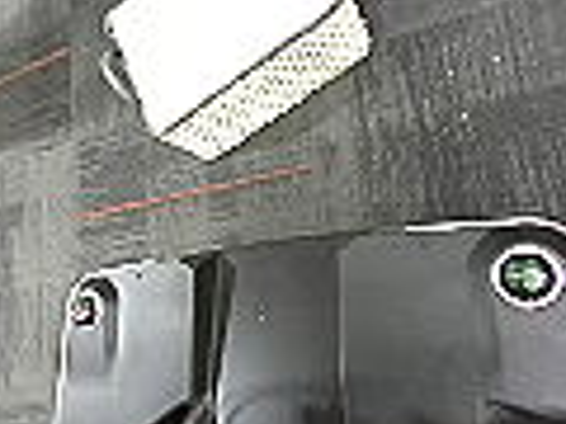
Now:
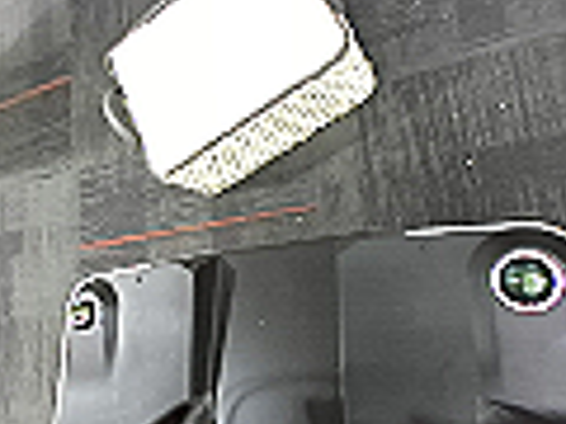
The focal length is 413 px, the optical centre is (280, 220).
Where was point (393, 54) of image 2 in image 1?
[389, 13]
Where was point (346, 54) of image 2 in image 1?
[340, 6]
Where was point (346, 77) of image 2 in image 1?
[341, 31]
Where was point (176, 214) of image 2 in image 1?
[176, 181]
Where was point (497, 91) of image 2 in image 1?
[491, 45]
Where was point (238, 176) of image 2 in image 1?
[235, 139]
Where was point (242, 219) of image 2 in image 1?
[240, 181]
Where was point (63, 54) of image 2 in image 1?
[63, 26]
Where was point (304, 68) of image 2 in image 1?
[299, 20]
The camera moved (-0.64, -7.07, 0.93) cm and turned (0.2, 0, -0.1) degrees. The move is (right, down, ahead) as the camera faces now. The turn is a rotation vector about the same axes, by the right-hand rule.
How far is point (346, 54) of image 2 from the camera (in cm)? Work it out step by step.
In image 1: (340, 6)
Lens distortion: small
Corrected for the turn = (340, 6) rotated by (-0.2, 0, 0.1) degrees = (340, 8)
Disparity in y = 8 - 54 = -46 px
Pixels from centre = 8 - 220 = -212 px
Depth = (focal length * move down - pixels from centre * move ahead) / disparity = (413 * (-7.07) - (-212) * 0.93) / (-46) = (-2919.91 - (-197.16)) / (-46) = -2722.75 / (-46) = 59.2 cm
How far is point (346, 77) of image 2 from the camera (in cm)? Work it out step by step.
In image 1: (341, 31)
Lens distortion: small
Corrected for the turn = (341, 31) rotated by (-0.2, 0, 0.1) degrees = (341, 33)
Disparity in y = 33 - 77 = -44 px
Pixels from centre = 33 - 220 = -187 px
Depth = (focal length * move down - pixels from centre * move ahead) / disparity = (413 * (-7.07) - (-187) * 0.93) / (-44) = (-2919.91 - (-173.91)) / (-44) = -2746 / (-44) = 62.4 cm
